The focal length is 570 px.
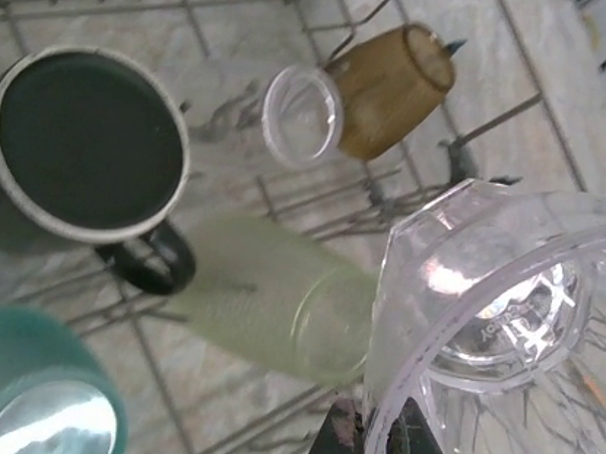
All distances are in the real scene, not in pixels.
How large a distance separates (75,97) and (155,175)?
0.143 ft

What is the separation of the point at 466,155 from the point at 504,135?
8.1 centimetres

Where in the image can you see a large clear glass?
[557,377]

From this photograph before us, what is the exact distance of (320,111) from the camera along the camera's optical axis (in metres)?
0.331

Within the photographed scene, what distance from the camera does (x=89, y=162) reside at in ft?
0.780

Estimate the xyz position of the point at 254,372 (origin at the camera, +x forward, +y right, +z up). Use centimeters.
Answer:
(38.7, -3.1, -9.8)

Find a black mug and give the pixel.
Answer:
[82,164]

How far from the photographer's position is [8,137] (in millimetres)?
219

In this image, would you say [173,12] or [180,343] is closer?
[180,343]

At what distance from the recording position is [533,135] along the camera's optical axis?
1.987ft

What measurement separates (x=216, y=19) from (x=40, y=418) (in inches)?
13.04

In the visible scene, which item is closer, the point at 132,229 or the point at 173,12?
the point at 132,229

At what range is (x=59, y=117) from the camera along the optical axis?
0.762 ft

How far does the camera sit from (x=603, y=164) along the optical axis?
2.157 feet

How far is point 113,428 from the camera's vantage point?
0.748 ft

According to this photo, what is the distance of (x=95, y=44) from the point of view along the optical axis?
0.399 meters

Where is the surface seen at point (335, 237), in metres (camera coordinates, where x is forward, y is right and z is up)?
(0.446, 0.026, -0.008)

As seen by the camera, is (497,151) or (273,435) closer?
(273,435)

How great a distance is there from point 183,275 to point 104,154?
7.1 cm
